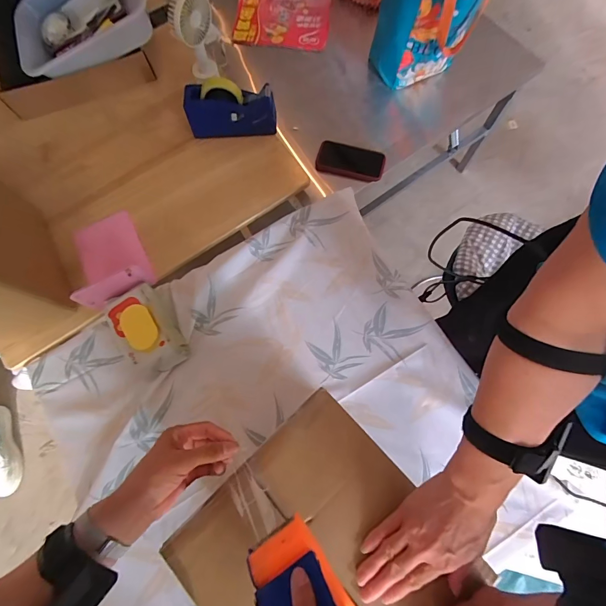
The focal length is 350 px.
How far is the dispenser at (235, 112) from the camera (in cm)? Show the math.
Edges: (183, 109), (275, 105)
Physical span parallel to the image plane ≈ 21.2 cm
Span in pixels = sqrt((275 - 183)^2 + (109 - 105)^2) = 92 px
Depth = focal length * physical span / span in pixels = 350 * 21.2 / 92 = 80.7 cm
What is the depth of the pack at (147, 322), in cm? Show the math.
Edges: (139, 284), (167, 371)
Physical span parallel to the image plane ≈ 18.3 cm
Span in pixels = sqrt((167 - 139)^2 + (371 - 284)^2) = 91 px
Depth = focal length * physical span / span in pixels = 350 * 18.3 / 91 = 70.4 cm
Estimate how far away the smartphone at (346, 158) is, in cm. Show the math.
Edges: (317, 154), (384, 169)
Physical span parallel to the image plane ≈ 17.4 cm
Span in pixels = sqrt((384 - 317)^2 + (169 - 154)^2) = 69 px
Depth = focal length * physical span / span in pixels = 350 * 17.4 / 69 = 88.3 cm
